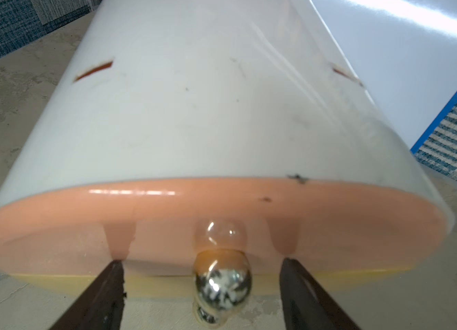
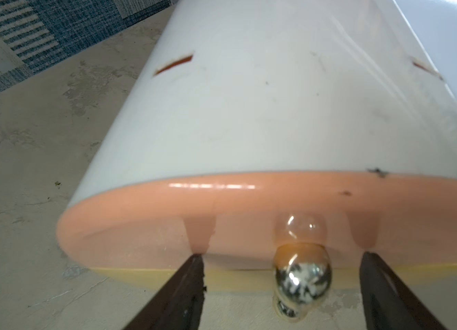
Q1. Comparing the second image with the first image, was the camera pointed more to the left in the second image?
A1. yes

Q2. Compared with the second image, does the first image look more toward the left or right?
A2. right

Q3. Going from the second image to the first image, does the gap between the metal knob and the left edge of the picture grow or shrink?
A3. shrink

